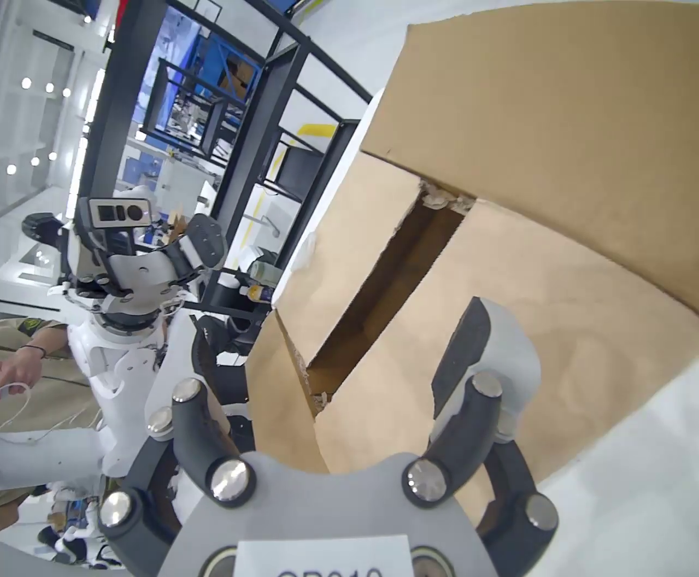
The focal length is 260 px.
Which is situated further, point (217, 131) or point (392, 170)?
point (217, 131)

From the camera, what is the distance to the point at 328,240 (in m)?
0.310

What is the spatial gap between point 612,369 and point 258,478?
150 millimetres

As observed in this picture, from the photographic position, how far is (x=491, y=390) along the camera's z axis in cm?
6.8

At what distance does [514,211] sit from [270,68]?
3.212 feet

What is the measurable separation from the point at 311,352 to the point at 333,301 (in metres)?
0.063

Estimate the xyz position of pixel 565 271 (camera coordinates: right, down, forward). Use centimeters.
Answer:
(11.0, -0.8, 13.1)

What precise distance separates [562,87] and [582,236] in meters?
0.088

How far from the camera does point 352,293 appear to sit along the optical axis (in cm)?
26.3

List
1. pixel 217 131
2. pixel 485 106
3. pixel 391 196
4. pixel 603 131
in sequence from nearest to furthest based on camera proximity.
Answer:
pixel 603 131 → pixel 485 106 → pixel 391 196 → pixel 217 131

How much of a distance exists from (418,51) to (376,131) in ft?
0.256

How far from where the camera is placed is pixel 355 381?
0.220 m

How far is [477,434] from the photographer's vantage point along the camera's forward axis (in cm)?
6.4

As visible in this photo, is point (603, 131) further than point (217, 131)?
No

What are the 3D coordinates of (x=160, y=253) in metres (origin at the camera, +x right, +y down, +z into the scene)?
(-0.204, -0.036, 0.277)

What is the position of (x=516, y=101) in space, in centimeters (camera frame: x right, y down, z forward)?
(10.4, -11.6, 15.6)

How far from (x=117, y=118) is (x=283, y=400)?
75.8 centimetres

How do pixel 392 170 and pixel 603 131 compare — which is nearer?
pixel 603 131

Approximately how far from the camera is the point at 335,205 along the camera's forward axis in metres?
0.310

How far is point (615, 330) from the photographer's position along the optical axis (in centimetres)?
11.4

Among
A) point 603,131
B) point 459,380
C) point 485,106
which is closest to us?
point 459,380

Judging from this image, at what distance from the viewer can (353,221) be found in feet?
0.915

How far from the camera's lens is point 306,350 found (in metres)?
0.302
